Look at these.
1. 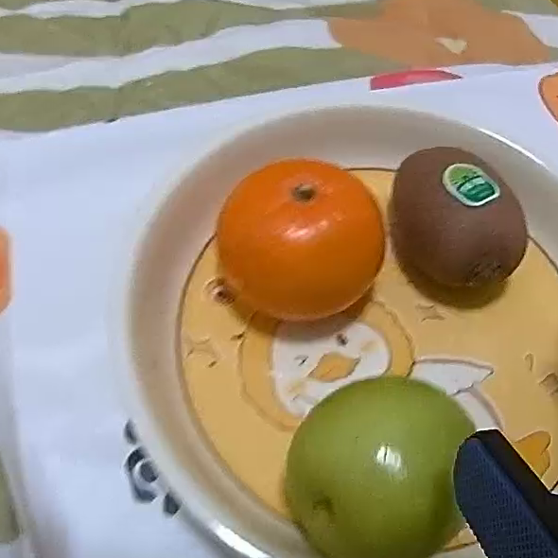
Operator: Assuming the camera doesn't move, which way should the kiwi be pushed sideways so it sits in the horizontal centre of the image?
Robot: left
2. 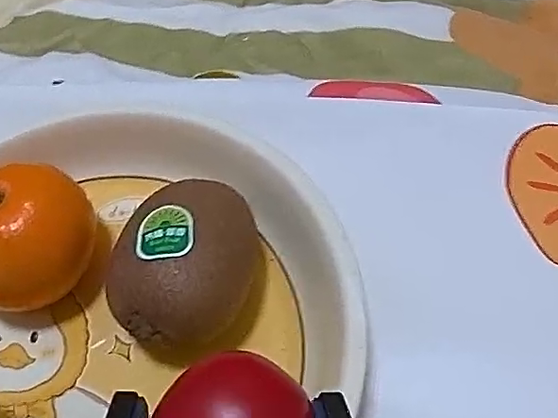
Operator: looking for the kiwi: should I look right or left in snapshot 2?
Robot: left
